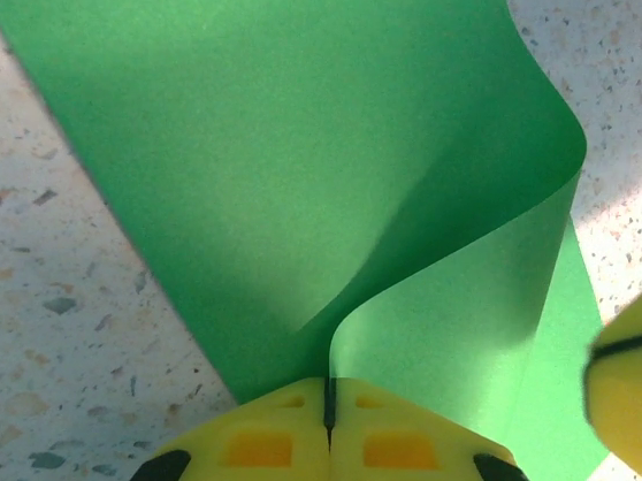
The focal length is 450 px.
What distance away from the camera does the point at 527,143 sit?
0.363 feet

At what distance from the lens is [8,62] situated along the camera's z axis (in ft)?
0.22

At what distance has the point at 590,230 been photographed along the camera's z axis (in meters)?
0.13

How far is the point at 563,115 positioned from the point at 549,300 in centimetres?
5.0

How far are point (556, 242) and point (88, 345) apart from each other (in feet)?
0.37

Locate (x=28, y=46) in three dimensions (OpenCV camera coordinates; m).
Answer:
(-0.045, -0.029, 0.068)

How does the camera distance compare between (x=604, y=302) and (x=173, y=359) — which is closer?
(x=173, y=359)

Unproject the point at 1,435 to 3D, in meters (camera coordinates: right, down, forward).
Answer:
(-0.051, 0.031, 0.072)

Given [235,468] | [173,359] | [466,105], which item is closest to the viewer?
[235,468]

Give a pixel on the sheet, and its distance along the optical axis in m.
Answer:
(303, 136), 0.087 m

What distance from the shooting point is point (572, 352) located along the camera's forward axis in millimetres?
128

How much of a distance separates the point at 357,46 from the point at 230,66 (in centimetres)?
2.6

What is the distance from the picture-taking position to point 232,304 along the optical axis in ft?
0.28

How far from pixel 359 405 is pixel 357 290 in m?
0.03

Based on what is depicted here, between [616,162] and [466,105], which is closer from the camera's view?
[466,105]

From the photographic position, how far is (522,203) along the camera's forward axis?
113 mm

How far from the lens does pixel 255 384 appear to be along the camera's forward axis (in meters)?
0.09

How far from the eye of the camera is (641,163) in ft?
0.43
